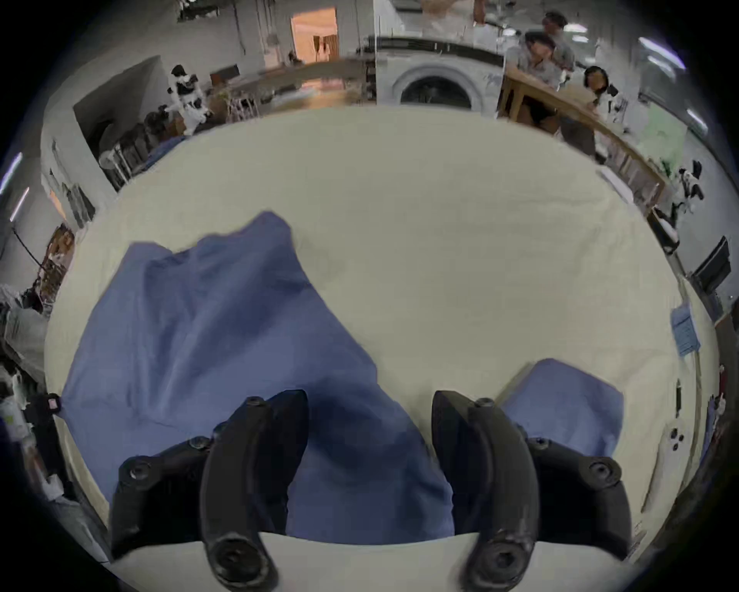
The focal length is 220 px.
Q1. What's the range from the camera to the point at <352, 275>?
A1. Roughly 0.159 meters from the viewpoint.

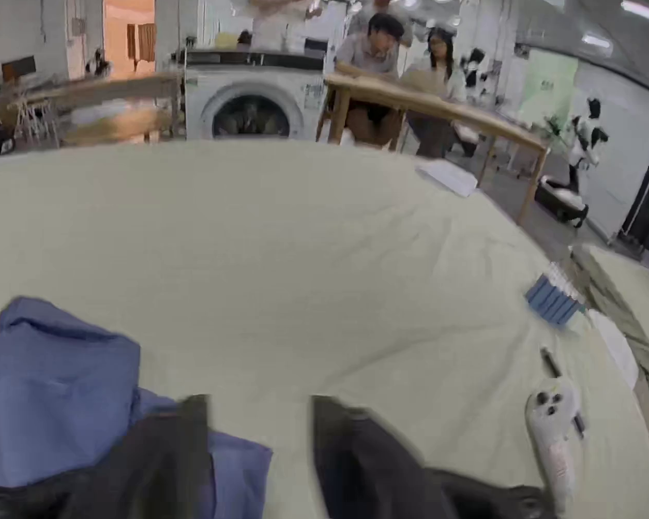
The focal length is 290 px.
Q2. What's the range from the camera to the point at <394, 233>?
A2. Roughly 0.477 meters from the viewpoint.

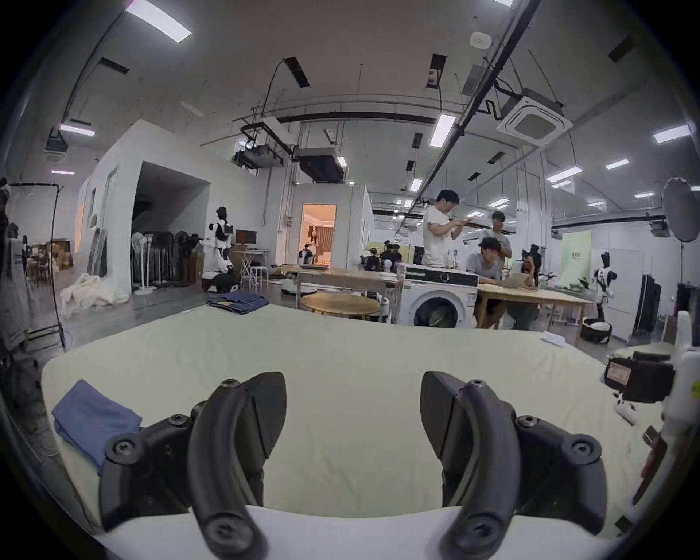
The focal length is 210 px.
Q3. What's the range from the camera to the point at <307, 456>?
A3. Roughly 0.249 meters from the viewpoint.

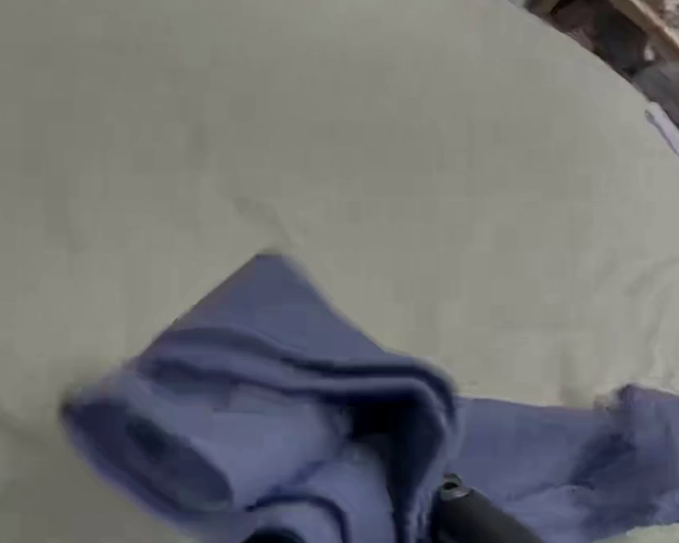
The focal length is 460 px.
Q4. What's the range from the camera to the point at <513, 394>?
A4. Roughly 0.342 meters from the viewpoint.

